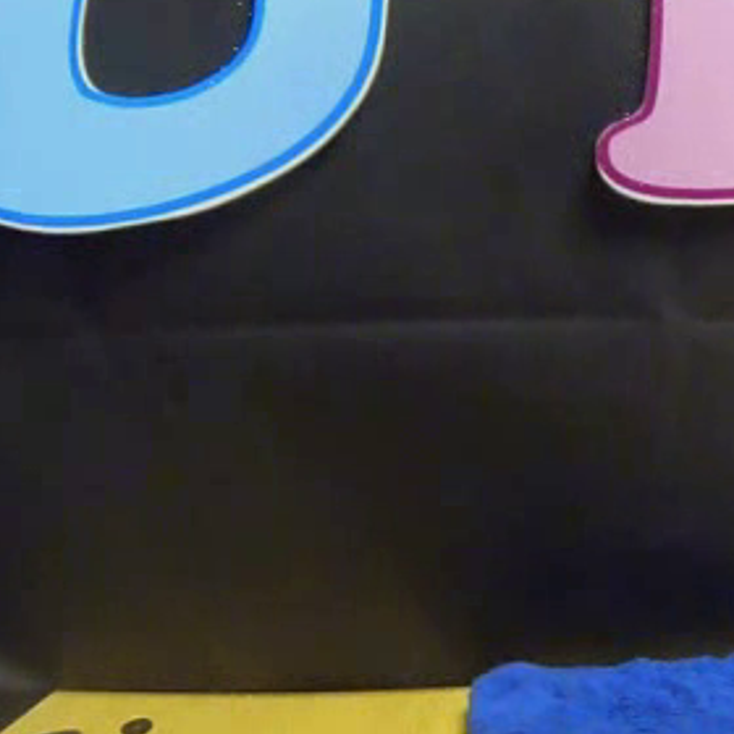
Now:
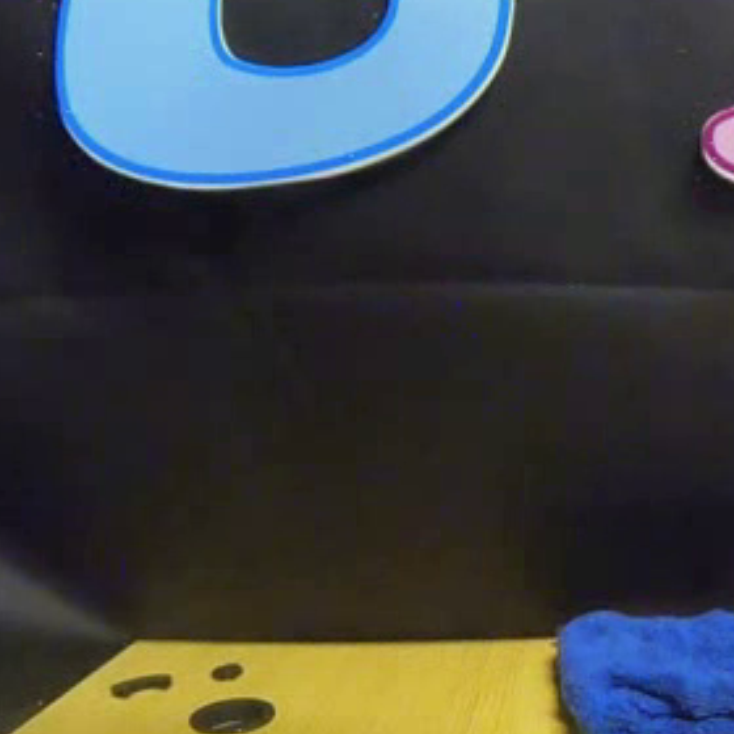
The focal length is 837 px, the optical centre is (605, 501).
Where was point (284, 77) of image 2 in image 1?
[145, 107]
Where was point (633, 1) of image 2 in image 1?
[520, 4]
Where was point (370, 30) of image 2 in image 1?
[233, 51]
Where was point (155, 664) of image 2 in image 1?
[67, 719]
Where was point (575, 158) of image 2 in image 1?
[458, 180]
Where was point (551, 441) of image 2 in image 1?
[448, 487]
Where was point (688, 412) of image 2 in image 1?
[593, 452]
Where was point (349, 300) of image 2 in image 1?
[227, 343]
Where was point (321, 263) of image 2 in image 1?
[195, 305]
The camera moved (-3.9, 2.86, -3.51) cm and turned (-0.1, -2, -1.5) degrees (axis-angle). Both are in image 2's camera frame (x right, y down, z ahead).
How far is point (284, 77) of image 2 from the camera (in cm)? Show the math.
Match in image 1: (145, 107)
Lens distortion: too large to triangulate
Estimated depth ≈ 37.6 cm
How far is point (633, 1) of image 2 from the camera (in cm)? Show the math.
Match in image 1: (520, 4)
Lens distortion: too large to triangulate
Estimated depth ≈ 39.4 cm
